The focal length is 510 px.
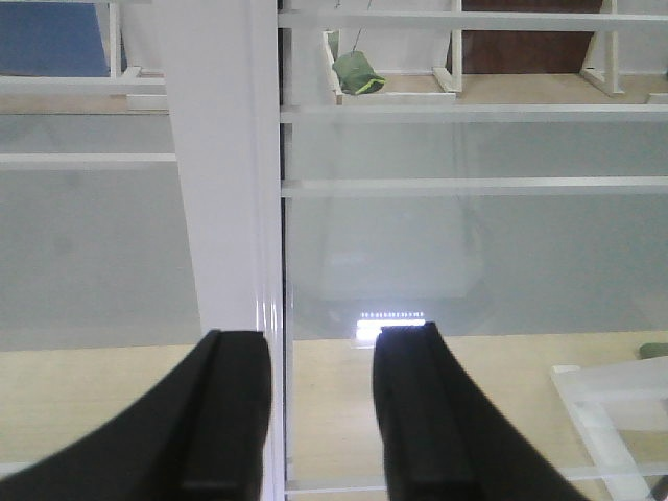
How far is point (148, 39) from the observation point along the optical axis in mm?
370

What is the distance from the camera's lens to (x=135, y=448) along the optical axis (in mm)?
71

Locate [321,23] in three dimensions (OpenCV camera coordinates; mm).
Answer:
(0, -149, 377)

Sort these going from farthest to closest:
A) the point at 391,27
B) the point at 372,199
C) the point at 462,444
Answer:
the point at 372,199 → the point at 391,27 → the point at 462,444

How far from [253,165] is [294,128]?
0.044 metres

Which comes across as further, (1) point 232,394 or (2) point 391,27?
(2) point 391,27

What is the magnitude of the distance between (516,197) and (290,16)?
9.40 inches

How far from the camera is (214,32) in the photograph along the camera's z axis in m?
0.348

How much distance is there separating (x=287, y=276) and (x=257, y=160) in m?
0.134

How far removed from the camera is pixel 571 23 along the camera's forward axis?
0.377 meters

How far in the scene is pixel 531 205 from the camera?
451 mm

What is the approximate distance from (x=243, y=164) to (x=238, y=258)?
3.62 inches

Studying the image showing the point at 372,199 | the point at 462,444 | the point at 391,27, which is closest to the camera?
the point at 462,444

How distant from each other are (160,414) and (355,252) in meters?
0.438

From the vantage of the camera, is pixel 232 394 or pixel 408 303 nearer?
pixel 232 394

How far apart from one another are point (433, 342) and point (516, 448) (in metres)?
0.027

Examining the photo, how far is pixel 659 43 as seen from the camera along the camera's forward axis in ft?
1.245

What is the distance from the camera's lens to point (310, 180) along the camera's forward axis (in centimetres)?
44.3

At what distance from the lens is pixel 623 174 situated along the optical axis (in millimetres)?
438

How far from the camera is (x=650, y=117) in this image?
405 millimetres

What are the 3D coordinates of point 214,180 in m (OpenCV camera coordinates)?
(-0.085, -0.038, 0.409)

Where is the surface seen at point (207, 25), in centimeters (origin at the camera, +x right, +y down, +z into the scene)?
(-7.6, -13.5, 34.5)

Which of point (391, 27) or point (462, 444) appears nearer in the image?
point (462, 444)
